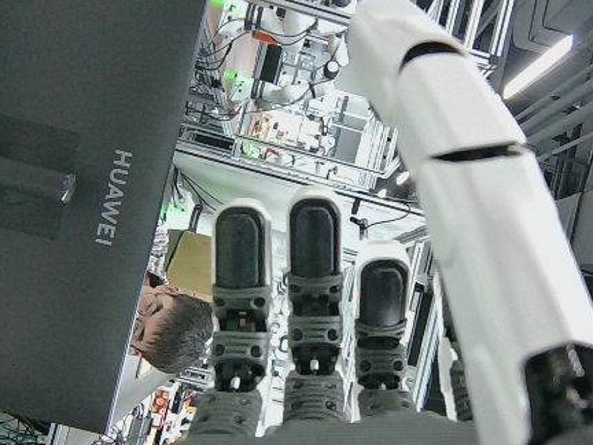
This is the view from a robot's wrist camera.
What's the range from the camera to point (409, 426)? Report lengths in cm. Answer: 12.3
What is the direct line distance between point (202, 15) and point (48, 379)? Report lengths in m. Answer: 0.433
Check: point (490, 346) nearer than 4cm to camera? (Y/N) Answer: N.
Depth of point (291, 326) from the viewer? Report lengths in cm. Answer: 20.4
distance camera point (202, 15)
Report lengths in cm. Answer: 72.0
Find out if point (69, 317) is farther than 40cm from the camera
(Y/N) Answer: Y.
